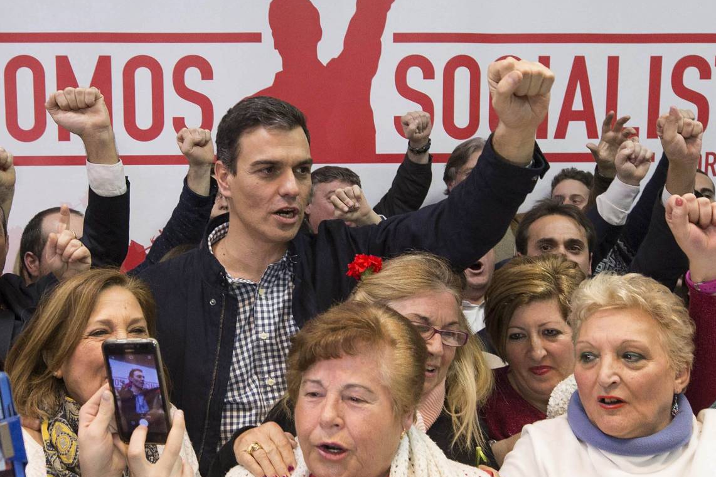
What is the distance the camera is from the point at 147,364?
75.2 inches

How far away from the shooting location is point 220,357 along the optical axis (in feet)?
9.26

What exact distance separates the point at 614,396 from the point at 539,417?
2.32ft

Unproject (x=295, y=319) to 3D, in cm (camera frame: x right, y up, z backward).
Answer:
(-19, -24, -289)

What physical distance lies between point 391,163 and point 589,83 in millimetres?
930

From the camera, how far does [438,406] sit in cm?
252

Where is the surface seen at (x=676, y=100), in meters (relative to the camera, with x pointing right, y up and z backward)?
(1.40, 0.61, -4.23)

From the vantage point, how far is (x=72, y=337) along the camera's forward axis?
2.47 meters

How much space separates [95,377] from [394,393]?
853 millimetres

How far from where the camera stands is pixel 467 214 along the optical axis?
109 inches

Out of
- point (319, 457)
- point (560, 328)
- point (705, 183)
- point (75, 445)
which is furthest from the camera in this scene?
point (705, 183)

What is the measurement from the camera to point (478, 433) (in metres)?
2.51

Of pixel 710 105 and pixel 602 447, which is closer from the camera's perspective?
pixel 602 447

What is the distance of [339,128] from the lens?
4.21m

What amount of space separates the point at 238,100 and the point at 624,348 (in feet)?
8.17

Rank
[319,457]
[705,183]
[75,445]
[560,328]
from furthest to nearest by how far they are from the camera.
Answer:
[705,183] → [560,328] → [75,445] → [319,457]

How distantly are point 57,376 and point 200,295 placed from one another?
54 centimetres

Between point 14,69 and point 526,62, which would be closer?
point 526,62

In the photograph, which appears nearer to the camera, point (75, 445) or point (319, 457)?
point (319, 457)

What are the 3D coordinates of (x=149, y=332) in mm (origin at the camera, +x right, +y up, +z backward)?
(-564, -254, -2649)

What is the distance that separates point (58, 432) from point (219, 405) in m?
0.54

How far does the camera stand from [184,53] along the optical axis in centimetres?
411

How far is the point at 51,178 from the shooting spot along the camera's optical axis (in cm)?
417
